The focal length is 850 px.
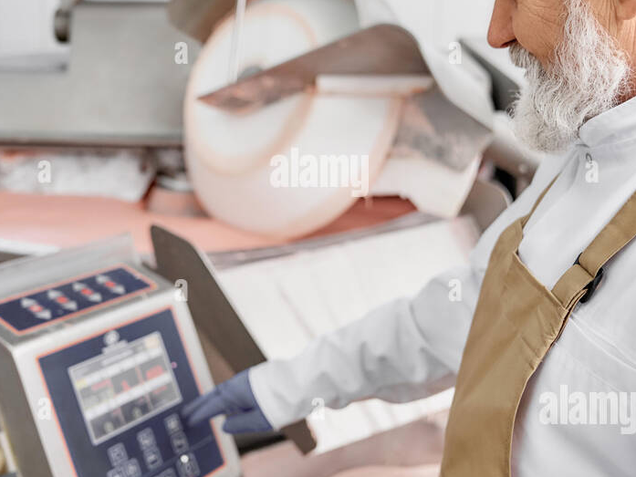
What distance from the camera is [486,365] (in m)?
0.83

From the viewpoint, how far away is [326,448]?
1330mm

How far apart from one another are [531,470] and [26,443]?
585mm

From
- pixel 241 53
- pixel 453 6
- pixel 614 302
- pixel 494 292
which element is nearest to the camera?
pixel 614 302

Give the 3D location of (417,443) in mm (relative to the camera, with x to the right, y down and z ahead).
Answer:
(178, 366, 1533)

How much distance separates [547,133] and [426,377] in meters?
0.43

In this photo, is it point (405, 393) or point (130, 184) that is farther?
point (130, 184)

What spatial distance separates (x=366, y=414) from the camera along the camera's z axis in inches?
54.8

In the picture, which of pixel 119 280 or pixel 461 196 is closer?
pixel 119 280

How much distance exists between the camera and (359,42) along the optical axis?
1.50 m

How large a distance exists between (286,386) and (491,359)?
1.33 feet

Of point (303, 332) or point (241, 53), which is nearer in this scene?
point (303, 332)

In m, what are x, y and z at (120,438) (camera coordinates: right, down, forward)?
(-0.24, 0.25, 1.06)

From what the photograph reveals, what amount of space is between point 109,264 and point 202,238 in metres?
0.52

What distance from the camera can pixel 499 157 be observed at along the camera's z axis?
70.3 inches

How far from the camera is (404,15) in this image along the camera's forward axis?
12.7 feet

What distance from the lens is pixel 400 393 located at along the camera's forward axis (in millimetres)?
1186

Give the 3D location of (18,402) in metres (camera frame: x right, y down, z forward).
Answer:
(-0.35, 0.19, 1.00)

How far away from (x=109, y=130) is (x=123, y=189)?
18cm

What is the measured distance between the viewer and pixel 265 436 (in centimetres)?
148

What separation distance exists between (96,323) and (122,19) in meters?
1.16

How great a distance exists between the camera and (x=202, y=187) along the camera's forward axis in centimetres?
181

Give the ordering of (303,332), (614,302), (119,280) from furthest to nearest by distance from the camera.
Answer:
1. (303,332)
2. (119,280)
3. (614,302)
